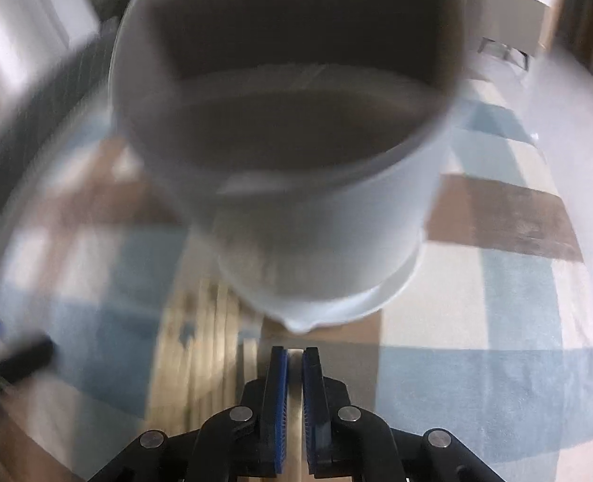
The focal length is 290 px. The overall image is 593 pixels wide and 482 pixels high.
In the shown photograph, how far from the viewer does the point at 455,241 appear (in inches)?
6.08

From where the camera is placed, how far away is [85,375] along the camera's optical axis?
0.14 m

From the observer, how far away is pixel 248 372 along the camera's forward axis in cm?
12.5

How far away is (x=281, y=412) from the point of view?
0.07 metres

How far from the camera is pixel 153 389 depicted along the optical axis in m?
0.12

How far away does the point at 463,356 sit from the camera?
12.0 cm

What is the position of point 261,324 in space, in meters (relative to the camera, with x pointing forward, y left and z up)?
(0.136, 0.017, -0.040)

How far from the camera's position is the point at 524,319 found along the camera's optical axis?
0.406 feet

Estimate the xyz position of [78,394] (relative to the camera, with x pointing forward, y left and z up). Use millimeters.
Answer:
(128, 142, -92)

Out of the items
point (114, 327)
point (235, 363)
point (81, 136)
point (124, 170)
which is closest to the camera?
point (235, 363)

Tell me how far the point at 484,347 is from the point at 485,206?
0.10m

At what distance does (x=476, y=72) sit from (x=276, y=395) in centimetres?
40.5

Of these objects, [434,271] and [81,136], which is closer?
[434,271]

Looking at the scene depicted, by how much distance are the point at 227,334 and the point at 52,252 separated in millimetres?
199

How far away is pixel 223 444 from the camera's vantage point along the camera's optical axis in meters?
0.06

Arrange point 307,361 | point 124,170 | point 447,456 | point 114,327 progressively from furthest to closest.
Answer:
1. point 124,170
2. point 114,327
3. point 307,361
4. point 447,456

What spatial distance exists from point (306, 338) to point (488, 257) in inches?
4.62

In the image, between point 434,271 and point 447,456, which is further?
point 434,271

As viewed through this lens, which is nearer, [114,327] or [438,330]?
[438,330]

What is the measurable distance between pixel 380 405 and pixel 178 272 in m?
0.13

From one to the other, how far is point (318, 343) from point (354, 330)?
19 mm

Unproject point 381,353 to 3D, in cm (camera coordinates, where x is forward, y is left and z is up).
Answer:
(12.8, -4.1, -5.3)

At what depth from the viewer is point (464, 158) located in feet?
0.62
